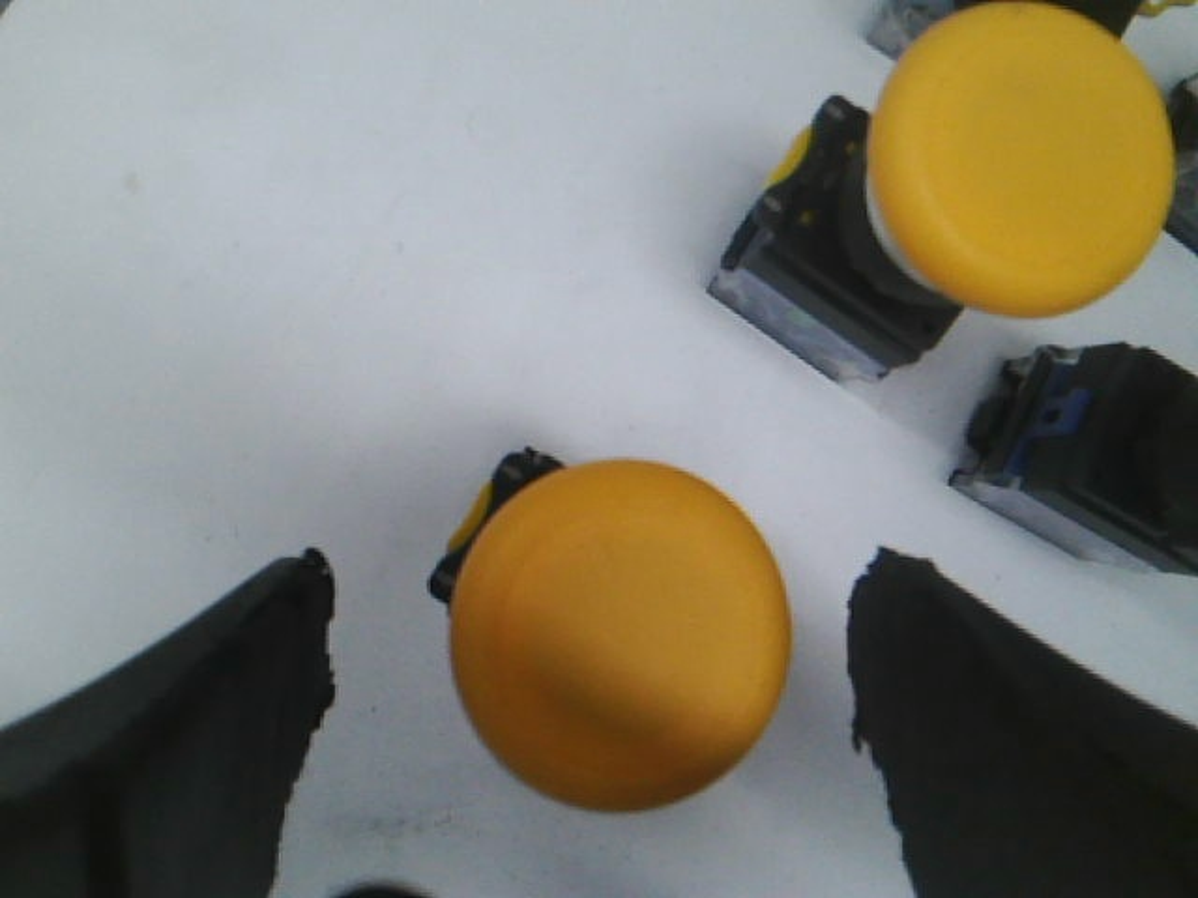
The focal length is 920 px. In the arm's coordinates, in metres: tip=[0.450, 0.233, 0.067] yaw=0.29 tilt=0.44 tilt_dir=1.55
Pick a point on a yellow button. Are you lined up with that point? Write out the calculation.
Yellow button: pixel (622, 618)
Where the gripper would land: (597, 673)
Offset right in the picture ≈ 0.000 m
Offset up in the picture ≈ 0.009 m
Picture right, in the arm's axes = (cos(yaw), sin(yaw)) = (cos(0.29), sin(0.29)) = (0.958, 0.286)
Picture up, in the arm's axes = (-sin(yaw), cos(yaw)) = (-0.286, 0.958)
Move = offset right × picture right + offset up × picture up = 0.000 × (0.958, 0.286) + 0.009 × (-0.286, 0.958) = (-0.003, 0.009) m
New position = tip + move = (0.450, 0.233) + (-0.003, 0.009) = (0.447, 0.242) m
Distance to move = √((-0.003)² + 0.009²) = 0.009 m
Lined up (within 0.02 m)? 0.009 < 0.02, so yes
